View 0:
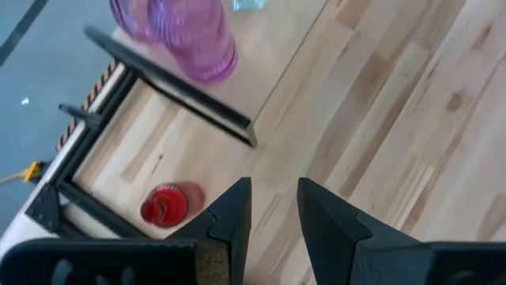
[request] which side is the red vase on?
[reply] left
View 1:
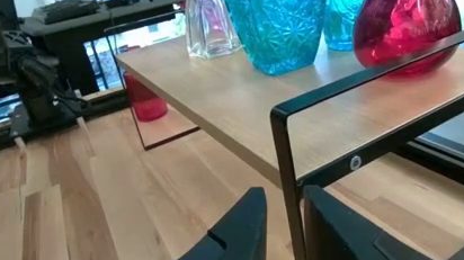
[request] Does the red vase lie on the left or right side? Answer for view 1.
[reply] right
